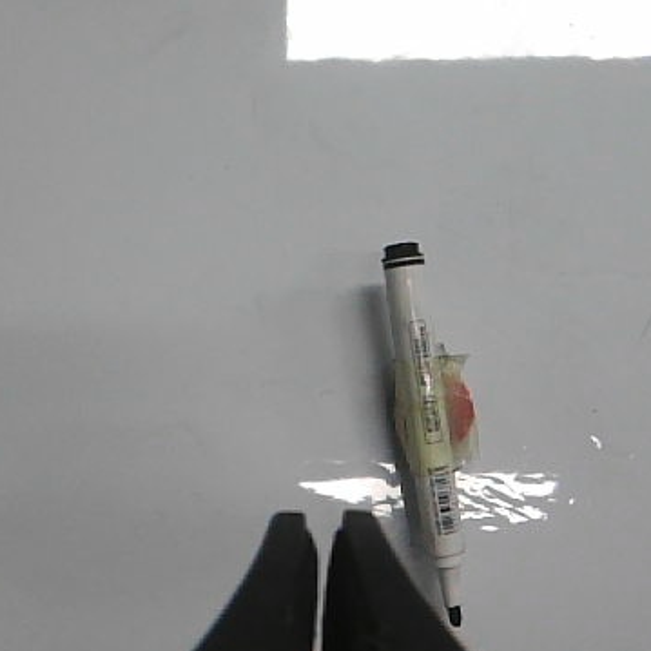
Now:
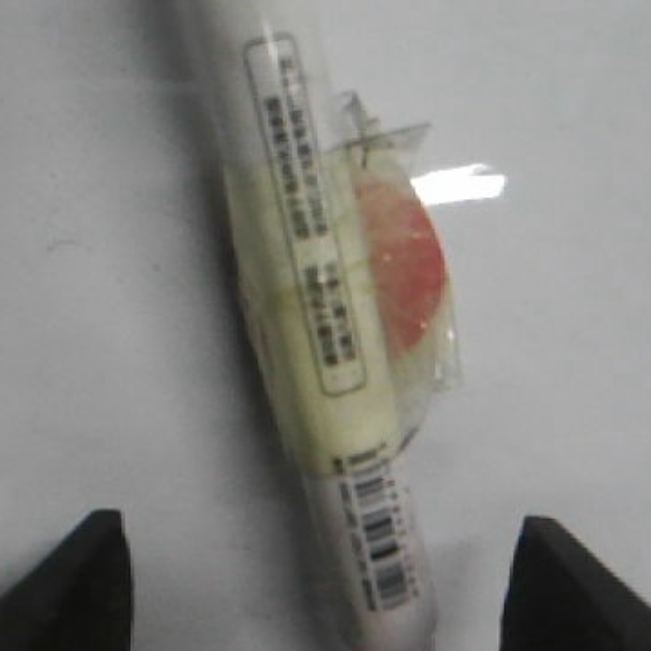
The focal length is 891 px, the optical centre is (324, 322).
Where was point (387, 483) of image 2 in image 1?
[447, 481]
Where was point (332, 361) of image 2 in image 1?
[430, 430]
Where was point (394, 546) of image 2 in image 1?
[449, 508]
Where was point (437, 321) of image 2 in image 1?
[470, 432]
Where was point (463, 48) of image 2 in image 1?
[482, 331]
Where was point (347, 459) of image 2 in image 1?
[433, 469]
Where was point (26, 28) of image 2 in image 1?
[325, 314]
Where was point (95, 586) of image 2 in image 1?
on the gripper
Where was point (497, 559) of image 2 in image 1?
[495, 552]
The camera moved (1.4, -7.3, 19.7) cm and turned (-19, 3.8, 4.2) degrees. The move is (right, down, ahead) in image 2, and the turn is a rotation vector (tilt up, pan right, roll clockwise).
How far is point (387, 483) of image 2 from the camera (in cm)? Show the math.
Match in image 1: (447, 481)
Lens distortion: small
Without the rotation = (447, 481) rotated by (19, -3.8, -4.2) degrees = (387, 176)
Shift in y = 176 − 483 = -307 px
Pixels from centre = 176 − 322 = -146 px
Depth = (focal length × move down − pixels from centre × move ahead) ÷ shift = (891 × (-7.3) − (-146) × 19.7) ÷ (-307) = (-6504.3 − (-2876.2)) ÷ (-307) = -3628.1 ÷ (-307) = 11.8 cm
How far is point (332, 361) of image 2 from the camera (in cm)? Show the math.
Match in image 1: (430, 430)
Lens distortion: small
Without the rotation = (430, 430) rotated by (19, -3.8, -4.2) degrees = (368, 126)
Shift in y = 126 − 361 = -235 px
Pixels from centre = 126 − 322 = -196 px
Depth = (focal length × move down − pixels from centre × move ahead) ÷ shift = (891 × (-7.3) − (-196) × 19.7) ÷ (-235) = (-6504.3 − (-3861.2)) ÷ (-235) = -2643.1 ÷ (-235) = 11.2 cm
